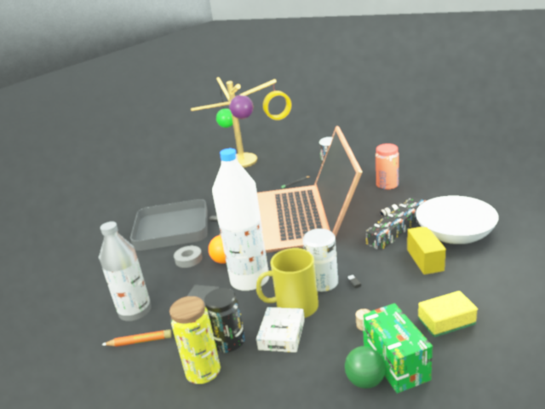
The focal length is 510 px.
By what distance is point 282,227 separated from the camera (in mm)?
1313

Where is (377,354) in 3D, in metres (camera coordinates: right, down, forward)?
(0.172, 0.246, 0.822)

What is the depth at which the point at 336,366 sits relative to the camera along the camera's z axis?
88.8 cm

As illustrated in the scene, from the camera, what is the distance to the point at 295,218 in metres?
1.343

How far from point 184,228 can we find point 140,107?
52.49 inches

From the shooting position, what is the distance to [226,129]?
2.085 m

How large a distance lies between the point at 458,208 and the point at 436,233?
6.47 inches

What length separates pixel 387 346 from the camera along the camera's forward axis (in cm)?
81.1

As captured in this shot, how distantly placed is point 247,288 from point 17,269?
62.6 cm

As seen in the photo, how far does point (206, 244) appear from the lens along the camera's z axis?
4.282 feet

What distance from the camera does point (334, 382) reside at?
0.859m

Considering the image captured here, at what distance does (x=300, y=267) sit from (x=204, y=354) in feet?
0.927

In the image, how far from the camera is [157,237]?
1.365 metres

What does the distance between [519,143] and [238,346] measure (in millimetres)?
1198

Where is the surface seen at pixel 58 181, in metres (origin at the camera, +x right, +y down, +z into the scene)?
(-0.754, -0.082, 1.807)

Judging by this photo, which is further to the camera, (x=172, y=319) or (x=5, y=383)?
(x=5, y=383)

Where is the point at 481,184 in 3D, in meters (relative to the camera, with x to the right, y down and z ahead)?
(0.593, -0.057, 1.413)

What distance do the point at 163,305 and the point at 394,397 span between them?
0.532m

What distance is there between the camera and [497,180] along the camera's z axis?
1424 mm
